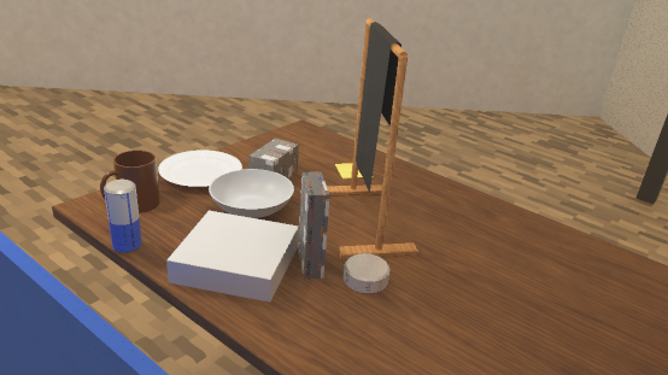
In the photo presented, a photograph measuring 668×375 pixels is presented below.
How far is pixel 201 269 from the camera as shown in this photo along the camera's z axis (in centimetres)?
97.4

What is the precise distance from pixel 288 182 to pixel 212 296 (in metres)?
0.36

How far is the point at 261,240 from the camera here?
1052mm

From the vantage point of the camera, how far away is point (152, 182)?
119.2 centimetres

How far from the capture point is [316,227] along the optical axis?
0.99 meters

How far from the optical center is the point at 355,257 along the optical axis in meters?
1.05

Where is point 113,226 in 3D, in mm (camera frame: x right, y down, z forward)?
(-402, 71, 1044)

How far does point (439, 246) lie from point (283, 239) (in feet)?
1.09

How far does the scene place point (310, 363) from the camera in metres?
0.86

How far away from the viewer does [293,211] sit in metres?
1.25

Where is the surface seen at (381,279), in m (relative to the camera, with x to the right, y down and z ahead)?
(0.086, 0.166, 1.001)

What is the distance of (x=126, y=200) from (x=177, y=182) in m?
0.28

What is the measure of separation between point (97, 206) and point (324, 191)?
0.55m

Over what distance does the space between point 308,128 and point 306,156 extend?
0.635 ft

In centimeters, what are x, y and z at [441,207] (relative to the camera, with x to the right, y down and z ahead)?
(25.6, 4.9, 130.7)

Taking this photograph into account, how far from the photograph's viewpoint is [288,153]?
135.2cm

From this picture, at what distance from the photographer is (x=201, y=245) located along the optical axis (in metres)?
1.03
